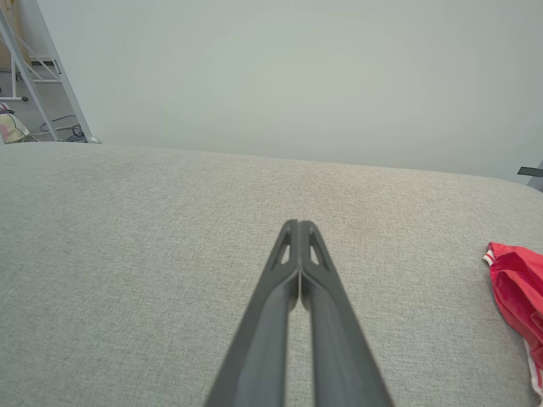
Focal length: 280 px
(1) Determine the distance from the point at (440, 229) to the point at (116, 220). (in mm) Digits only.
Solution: 395
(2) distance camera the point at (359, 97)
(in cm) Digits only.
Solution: 58.9
